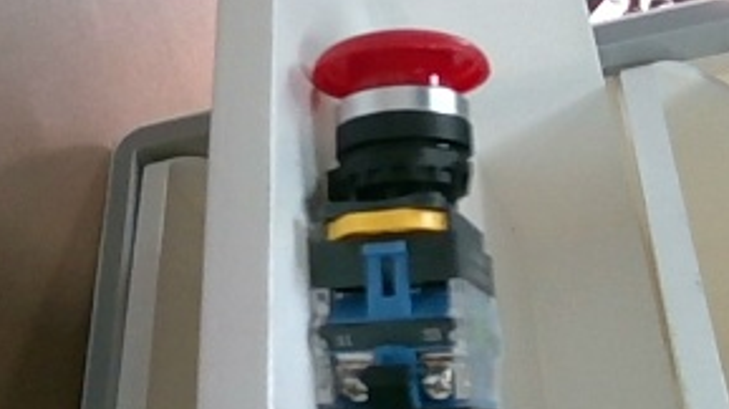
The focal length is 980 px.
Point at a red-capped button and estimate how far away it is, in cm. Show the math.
Position in the image: (382, 56)
Endpoints: (315, 65), (484, 58)
Size in the image = sqrt((484 - 315)^2 + (65 - 58)^2) = 169 px
True size ≈ 4.1 cm
Distance from the camera = focal length * true size / size in the image = 980 * 4.1 / 169 = 23.8 cm
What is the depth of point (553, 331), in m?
0.364
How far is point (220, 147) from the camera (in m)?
0.187
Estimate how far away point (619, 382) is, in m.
0.345
